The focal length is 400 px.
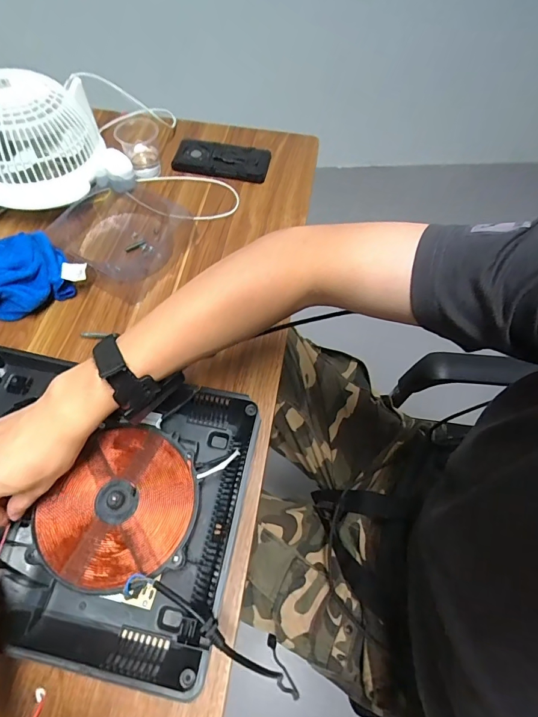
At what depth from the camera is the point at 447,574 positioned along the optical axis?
33.5cm

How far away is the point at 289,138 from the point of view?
71.8 centimetres

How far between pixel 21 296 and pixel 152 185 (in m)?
0.315

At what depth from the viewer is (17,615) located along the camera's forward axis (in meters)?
0.371

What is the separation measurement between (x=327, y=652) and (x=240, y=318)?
0.466 metres

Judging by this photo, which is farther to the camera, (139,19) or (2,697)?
(139,19)

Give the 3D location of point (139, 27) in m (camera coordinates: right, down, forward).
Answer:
(-0.277, -0.710, 0.848)

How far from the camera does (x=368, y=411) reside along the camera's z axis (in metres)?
0.631

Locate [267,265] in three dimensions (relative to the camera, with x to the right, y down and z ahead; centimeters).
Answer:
(-0.1, -7.7, 32.7)

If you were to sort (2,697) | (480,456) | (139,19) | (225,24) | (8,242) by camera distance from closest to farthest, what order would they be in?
1. (480,456)
2. (2,697)
3. (8,242)
4. (225,24)
5. (139,19)

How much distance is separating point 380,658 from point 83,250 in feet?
2.291

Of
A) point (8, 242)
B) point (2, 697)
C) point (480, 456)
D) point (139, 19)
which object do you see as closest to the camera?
point (480, 456)

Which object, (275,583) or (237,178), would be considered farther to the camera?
(237,178)

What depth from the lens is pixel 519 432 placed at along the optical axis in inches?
10.98

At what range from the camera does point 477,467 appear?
0.326 m

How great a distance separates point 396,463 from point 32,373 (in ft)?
1.678

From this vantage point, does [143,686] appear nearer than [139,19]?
Yes

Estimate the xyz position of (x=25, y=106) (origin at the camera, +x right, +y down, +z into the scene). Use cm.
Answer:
(-35.3, -36.6, 57.3)

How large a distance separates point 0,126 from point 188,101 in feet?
1.854

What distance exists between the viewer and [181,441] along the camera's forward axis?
17.24 inches

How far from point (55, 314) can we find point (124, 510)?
1.050ft

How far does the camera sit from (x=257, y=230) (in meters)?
0.666

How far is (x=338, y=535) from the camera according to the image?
1.869ft
